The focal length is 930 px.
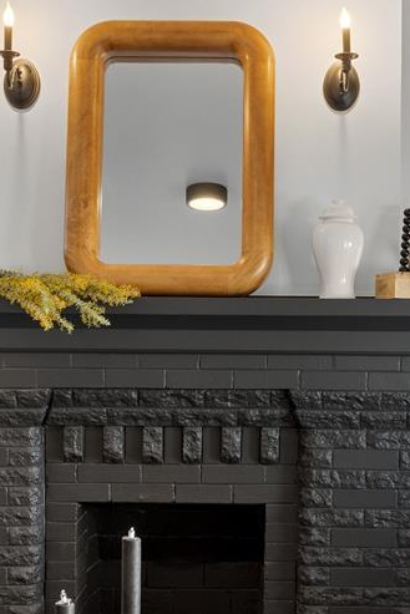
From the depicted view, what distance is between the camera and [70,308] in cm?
276

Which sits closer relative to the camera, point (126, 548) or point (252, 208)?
point (126, 548)

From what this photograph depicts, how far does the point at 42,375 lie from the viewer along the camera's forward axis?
2.86 m

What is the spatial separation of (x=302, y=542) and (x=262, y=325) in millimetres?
692

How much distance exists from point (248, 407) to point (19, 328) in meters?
0.74

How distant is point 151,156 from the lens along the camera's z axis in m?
3.02

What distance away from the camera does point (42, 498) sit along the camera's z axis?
114 inches

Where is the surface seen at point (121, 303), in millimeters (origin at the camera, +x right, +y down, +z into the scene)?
(-242, -10, 2716)

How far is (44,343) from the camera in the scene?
283 centimetres

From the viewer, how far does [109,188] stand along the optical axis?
2990mm

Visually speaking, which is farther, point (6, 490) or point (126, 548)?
point (6, 490)

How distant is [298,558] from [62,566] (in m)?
0.74

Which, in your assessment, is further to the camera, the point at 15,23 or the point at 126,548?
the point at 15,23

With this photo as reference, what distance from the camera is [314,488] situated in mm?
2859

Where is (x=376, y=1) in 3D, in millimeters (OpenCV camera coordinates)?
(556, -983, 3090)

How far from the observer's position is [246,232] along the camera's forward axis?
2.90 metres

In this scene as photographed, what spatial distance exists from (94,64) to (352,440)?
4.66 ft

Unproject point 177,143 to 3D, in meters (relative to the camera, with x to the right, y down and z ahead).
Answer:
(-0.09, -0.52, 3.03)

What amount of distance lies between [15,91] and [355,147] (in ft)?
3.64

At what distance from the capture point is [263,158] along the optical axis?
2938 mm

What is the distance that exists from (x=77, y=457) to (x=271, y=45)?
146 cm
